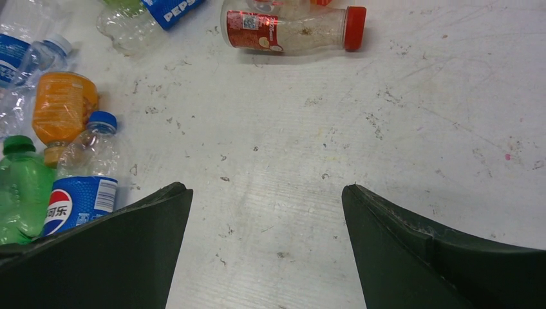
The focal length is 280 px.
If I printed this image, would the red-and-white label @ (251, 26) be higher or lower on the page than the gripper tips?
higher
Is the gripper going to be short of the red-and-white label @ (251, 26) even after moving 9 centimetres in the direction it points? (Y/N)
Y
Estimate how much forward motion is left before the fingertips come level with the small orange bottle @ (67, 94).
19.3 centimetres
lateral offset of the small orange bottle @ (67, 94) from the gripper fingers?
left: 24.7 centimetres
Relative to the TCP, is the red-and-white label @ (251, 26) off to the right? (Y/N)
N
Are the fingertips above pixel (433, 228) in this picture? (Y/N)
Y
